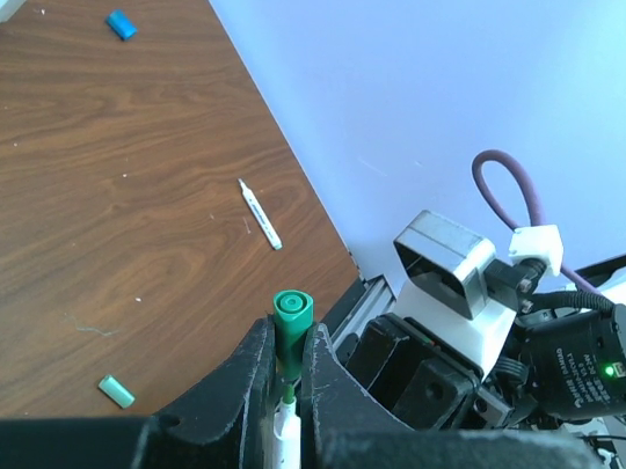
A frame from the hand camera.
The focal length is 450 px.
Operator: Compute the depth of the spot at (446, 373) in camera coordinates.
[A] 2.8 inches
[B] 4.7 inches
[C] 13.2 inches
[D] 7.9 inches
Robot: D
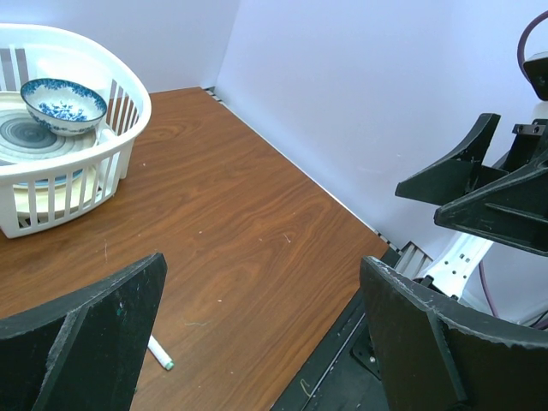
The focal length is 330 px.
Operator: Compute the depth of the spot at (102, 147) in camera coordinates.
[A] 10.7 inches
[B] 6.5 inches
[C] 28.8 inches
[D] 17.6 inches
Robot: D
